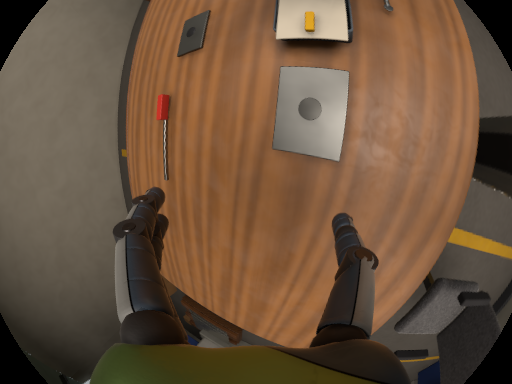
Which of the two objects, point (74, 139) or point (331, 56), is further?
point (74, 139)

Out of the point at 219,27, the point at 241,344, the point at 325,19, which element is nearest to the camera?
the point at 325,19

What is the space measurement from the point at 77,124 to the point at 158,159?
300.2 cm

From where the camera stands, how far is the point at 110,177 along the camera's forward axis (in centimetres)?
235.2

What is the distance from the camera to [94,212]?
2124 millimetres

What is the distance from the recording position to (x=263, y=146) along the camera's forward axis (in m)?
0.26

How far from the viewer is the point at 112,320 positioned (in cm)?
232.0

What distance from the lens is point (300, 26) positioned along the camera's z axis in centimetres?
14.0

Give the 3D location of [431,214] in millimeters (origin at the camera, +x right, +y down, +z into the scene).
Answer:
(268, 34, 159)

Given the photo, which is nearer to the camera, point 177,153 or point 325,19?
point 325,19

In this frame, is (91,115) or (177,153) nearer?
(177,153)

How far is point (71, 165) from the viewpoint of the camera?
5.150 feet

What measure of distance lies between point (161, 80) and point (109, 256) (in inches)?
154.73

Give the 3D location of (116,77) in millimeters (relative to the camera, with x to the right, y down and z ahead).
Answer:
(-2480, -2035, 1801)

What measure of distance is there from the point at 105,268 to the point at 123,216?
4.210 feet

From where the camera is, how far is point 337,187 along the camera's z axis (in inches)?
8.85

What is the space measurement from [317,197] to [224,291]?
384 mm

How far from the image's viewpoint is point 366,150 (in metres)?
0.19

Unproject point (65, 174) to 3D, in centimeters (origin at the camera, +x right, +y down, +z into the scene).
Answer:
(-308.3, -28.3, 148.8)

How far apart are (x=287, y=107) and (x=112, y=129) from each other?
340.2 cm

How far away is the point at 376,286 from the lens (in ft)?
0.75

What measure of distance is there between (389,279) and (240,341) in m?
3.35

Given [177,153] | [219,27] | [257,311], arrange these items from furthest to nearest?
1. [257,311]
2. [177,153]
3. [219,27]
